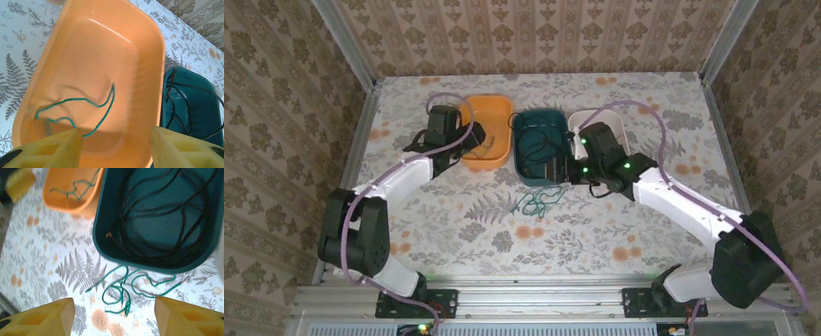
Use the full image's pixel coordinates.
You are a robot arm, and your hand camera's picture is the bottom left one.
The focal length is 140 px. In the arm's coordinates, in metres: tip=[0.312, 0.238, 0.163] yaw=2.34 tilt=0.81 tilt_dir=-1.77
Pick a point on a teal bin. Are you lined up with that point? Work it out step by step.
Teal bin: at (105, 213)
Spot straight below the gripper: (160, 290)
Offset right in the image: about -0.069 m
Offset up in the image: about 0.127 m
Image right, in the arm's axes = (cos(yaw), sin(yaw)) = (cos(2.34), sin(2.34)) = (-0.696, 0.718)
Image up, in the arm's axes = (-sin(yaw), cos(yaw)) = (-0.718, -0.696)
Move = offset right * image right + offset up * image up = -0.069 * (-0.696, 0.718) + 0.127 * (-0.718, -0.696) = (-0.043, -0.138) m
New position = tip + move = (0.312, 0.238) + (-0.043, -0.138) = (0.269, 0.100) m
Length of the move = sqrt((-0.043)^2 + (-0.138)^2) = 0.145 m
Lined up (within 0.02 m)? 0.145 >= 0.02, so no
